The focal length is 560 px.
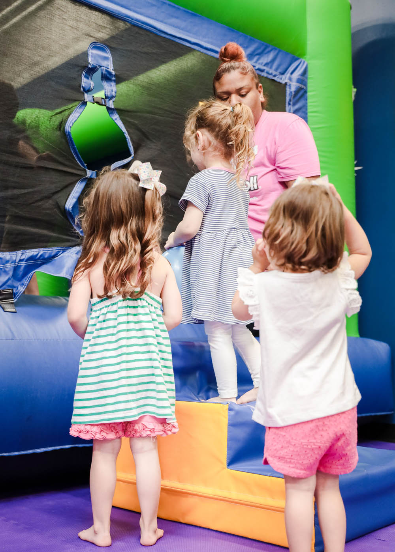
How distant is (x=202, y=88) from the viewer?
234cm

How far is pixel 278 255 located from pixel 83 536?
82 centimetres

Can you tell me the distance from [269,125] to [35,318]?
110cm

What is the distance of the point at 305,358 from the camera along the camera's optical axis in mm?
1042

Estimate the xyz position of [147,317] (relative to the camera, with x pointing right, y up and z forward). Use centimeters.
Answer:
(-12, -10, 133)

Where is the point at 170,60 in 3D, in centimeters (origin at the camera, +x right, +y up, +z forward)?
(-11, 87, 223)

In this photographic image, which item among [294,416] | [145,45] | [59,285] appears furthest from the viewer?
[59,285]

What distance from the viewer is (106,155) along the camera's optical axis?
2.02 meters

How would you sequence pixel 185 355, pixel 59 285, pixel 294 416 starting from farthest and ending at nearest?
1. pixel 59 285
2. pixel 185 355
3. pixel 294 416

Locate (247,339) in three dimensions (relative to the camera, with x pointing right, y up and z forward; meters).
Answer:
(0.15, -0.20, 1.72)

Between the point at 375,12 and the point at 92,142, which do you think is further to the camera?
the point at 375,12

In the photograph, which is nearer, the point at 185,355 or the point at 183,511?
the point at 183,511

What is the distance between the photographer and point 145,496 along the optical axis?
1.29 meters

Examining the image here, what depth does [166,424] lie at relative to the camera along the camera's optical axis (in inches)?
52.2

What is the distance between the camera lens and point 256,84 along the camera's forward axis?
203cm

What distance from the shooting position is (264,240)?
1.08 meters

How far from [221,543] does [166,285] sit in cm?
62

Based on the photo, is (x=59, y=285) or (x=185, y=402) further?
(x=59, y=285)

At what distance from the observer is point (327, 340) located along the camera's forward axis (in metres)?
1.06

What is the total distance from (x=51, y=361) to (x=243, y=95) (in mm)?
1144

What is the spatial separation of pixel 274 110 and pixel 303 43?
0.42 metres

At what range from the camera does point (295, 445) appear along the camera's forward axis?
101 cm

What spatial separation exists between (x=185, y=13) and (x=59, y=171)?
93 centimetres
